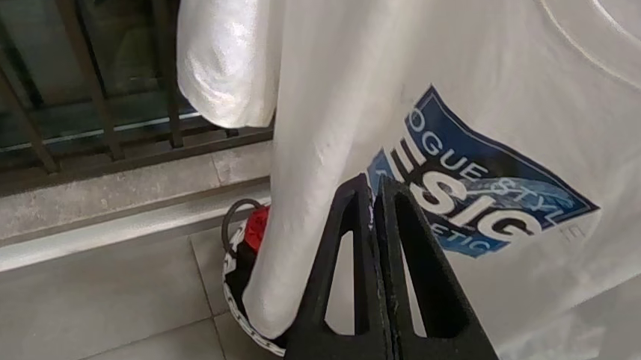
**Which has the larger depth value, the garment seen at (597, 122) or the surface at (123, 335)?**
the surface at (123, 335)

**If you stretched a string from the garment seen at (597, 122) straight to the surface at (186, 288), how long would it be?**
100.5 centimeters

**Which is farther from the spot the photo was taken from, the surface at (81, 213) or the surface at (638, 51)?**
the surface at (81, 213)

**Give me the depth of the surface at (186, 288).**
110.2 centimeters

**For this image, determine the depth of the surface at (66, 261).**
102.0 centimeters

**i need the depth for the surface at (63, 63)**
80.2 centimeters

